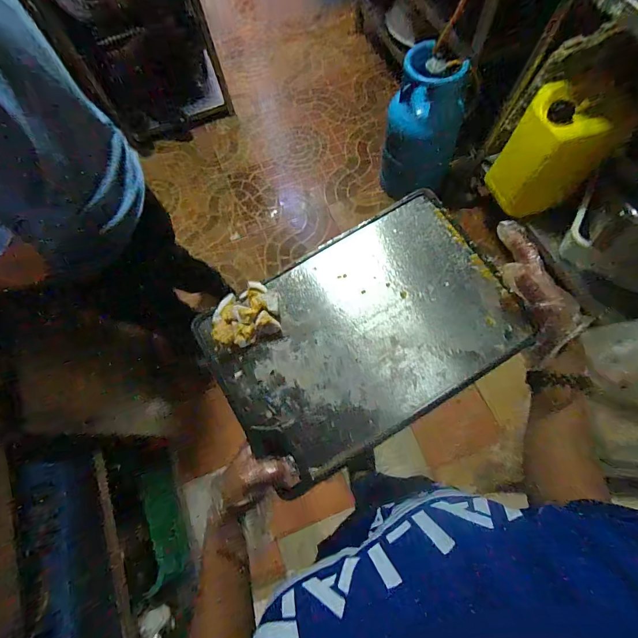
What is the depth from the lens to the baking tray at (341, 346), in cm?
41.8
